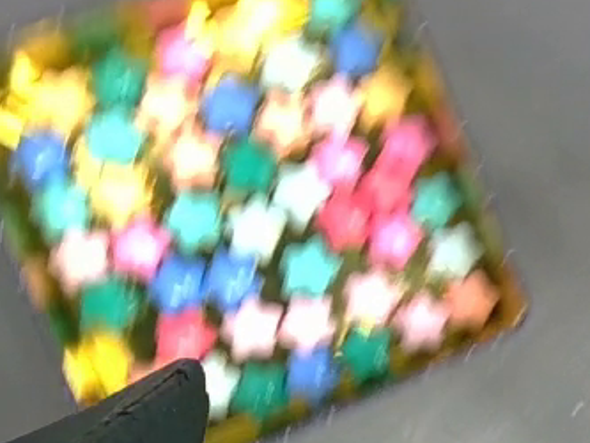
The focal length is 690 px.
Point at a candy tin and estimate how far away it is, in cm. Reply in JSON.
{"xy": [222, 156], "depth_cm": 28.7}
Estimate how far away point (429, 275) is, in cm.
29.9
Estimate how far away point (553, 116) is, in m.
0.327
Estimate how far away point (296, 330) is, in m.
0.290
